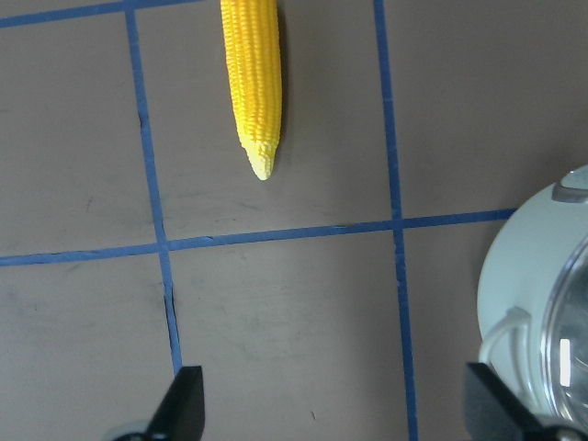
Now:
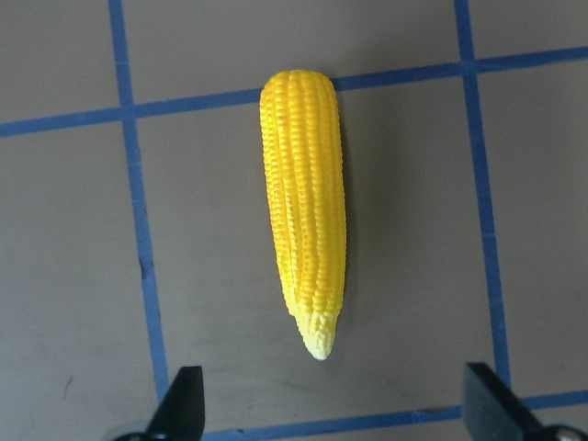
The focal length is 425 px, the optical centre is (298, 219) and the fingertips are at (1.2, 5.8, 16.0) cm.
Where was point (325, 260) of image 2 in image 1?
[264, 103]
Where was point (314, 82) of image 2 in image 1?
out of view
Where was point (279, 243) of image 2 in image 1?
[234, 93]
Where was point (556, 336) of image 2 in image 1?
[435, 174]
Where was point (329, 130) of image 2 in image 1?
[267, 10]
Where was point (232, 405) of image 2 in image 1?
[205, 219]
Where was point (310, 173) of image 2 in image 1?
[252, 40]
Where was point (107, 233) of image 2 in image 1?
[115, 95]
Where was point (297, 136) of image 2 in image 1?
[244, 13]
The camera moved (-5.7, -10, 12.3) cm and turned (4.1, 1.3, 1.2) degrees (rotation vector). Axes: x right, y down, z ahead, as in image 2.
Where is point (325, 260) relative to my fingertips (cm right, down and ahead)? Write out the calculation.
In image 1: (264, 103)
Lens distortion: small
Corrected for the turn = (264, 103) rotated by (-4.1, -1.3, -1.2) degrees = (253, 136)
Shift in y = 136 - 260 = -124 px
Pixels from centre = 136 - 219 = -83 px
Depth = (focal length × move down - pixels from centre × move ahead) / shift = (425 × (-10) - (-83) × 12.3) / (-124) = (-4250 - (-1020.9)) / (-124) = -3229.1 / (-124) = 26.0 cm
Right of the camera = (x - centre x) × depth / focal length = (325 - 298) × 26.0 / 425 = 1.7 cm
Down from the camera = (y - centre y) × depth / focal length = (260 - 219) × 26.0 / 425 = 2.5 cm
Offset = (right, down, depth) - fingertips = (1.7, 2.5, 26.0) - (1.2, 5.8, 16.0) = (0.5, -3.3, 10.0) cm
Between the fingers? no
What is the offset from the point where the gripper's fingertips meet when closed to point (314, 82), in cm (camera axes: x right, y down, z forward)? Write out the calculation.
In image 1: out of view, so can't triangulate
Estimated depth ≈ 25.5 cm
Right of the camera = (x - centre x) × depth / focal length = (314 - 298) × 25.5 / 425 = 1.0 cm
Down from the camera = (y - centre y) × depth / focal length = (82 - 219) × 25.5 / 425 = -8.2 cm
Offset = (right, down, depth) - fingertips = (1.0, -8.2, 25.5) - (1.2, 5.8, 16.0) = (-0.2, -14.0, 9.5) cm
Between the fingers? no
